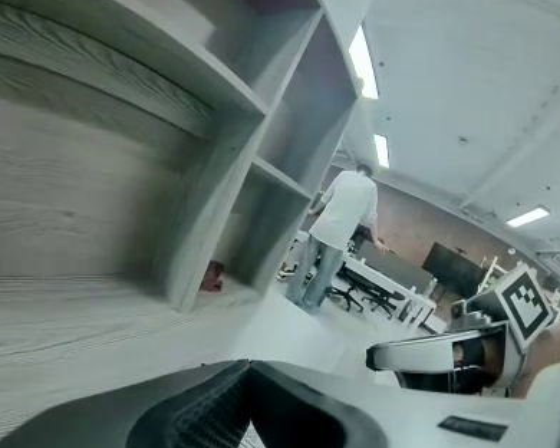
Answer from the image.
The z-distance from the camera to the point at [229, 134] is 32.3 centimetres.
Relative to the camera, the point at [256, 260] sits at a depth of 57.5 centimetres.
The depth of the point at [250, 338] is 34.5 centimetres.
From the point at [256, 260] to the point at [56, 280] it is 44.9 centimetres.
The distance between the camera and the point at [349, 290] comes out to 333.1 centimetres.
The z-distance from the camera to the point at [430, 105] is 252.3 centimetres.
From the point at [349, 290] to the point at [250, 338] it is 332.2 centimetres.
